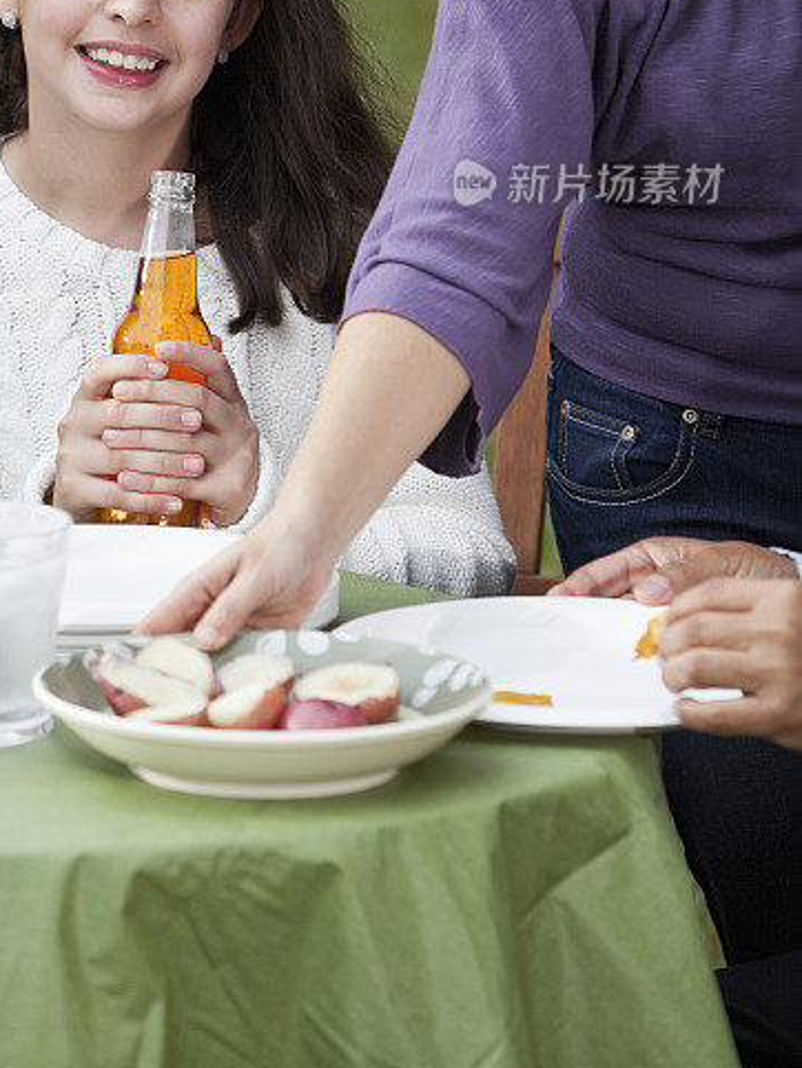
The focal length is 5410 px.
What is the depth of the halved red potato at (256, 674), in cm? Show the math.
Endpoints: (217, 675), (293, 663)
Physical size ≈ 3.7 cm
Size in pixels = √((293 - 217)² + (675 - 663)²) = 77 px
Distance = focal length × physical size / size in pixels = 5410 × 3.7 / 77 = 260.0 cm
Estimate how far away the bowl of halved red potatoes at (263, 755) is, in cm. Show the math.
Endpoints: (40, 703), (488, 703)
Physical size ≈ 21.6 cm
Size in pixels = 488 - 40 = 448 px
Distance = focal length × physical size / size in pixels = 5410 × 21.6 / 448 = 260.8 cm
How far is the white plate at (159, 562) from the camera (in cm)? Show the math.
Endpoints: (62, 584), (340, 584)
Physical size ≈ 14.6 cm
Size in pixels = 340 - 62 = 278 px
Distance = focal length × physical size / size in pixels = 5410 × 14.6 / 278 = 284.1 cm
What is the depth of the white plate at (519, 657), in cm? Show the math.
Endpoints: (334, 634), (645, 632)
Physical size ≈ 16.0 cm
Size in pixels = √((645 - 334)² + (634 - 632)²) = 311 px
Distance = focal length × physical size / size in pixels = 5410 × 16.0 / 311 = 278.3 cm
